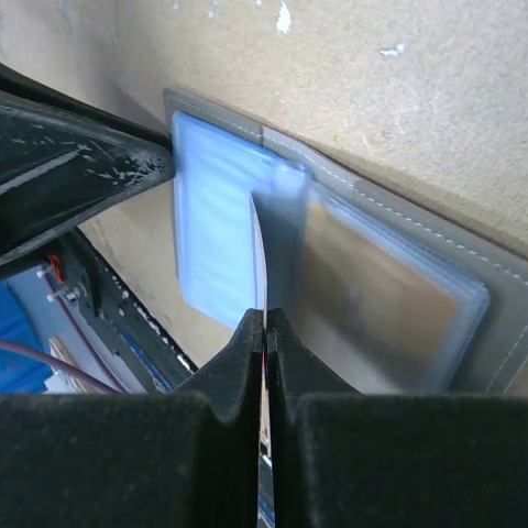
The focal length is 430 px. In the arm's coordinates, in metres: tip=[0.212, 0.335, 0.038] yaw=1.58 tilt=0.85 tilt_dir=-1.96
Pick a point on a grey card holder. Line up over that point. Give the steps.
Grey card holder: pixel (527, 296)
Where the gripper would land: (305, 291)
Offset right in the picture ≈ 0.067 m
Offset up in the picture ≈ 0.032 m
Picture right, in the arm's axes = (cos(yaw), sin(yaw)) = (cos(1.58), sin(1.58)) = (-0.009, 1.000)
Picture up, in the arm's axes = (-sin(yaw), cos(yaw)) = (-1.000, -0.009)
Move = offset right · picture right + offset up · picture up = 0.067 · (-0.009, 1.000) + 0.032 · (-1.000, -0.009) = (-0.033, 0.067) m
New position = tip + move = (0.212, 0.335) + (-0.033, 0.067) = (0.179, 0.402) m
Length of the move = √((-0.033)² + 0.067²) = 0.075 m
Lined up before moving (within 0.02 m)? 0.075 ≥ 0.02, so no
